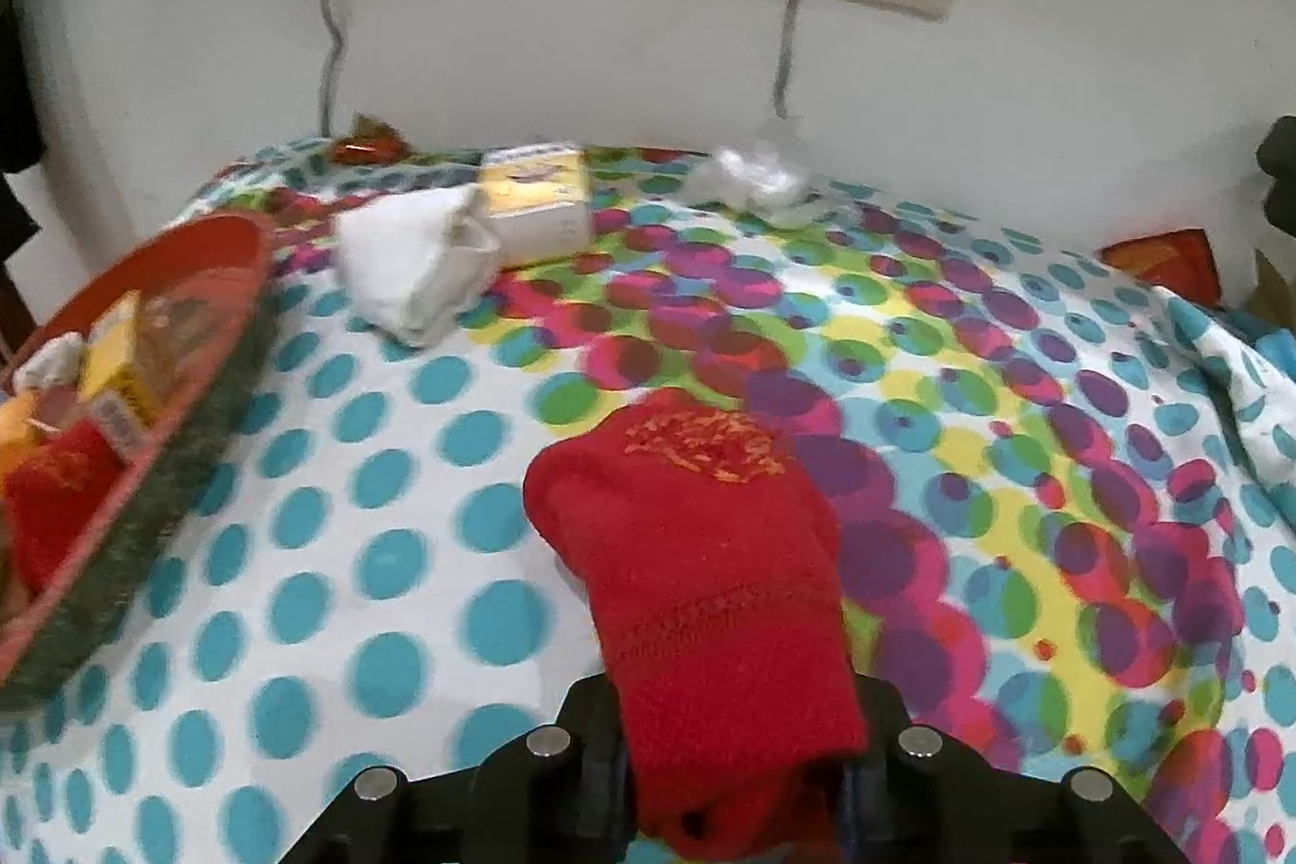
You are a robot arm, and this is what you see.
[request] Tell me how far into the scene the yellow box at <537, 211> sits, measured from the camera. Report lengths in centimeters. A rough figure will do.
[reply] 23
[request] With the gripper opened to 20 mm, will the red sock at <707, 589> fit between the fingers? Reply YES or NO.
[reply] NO
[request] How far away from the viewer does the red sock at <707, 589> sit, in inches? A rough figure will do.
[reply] 4
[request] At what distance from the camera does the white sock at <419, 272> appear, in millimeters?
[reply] 193
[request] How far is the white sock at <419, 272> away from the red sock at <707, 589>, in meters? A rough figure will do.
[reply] 0.19
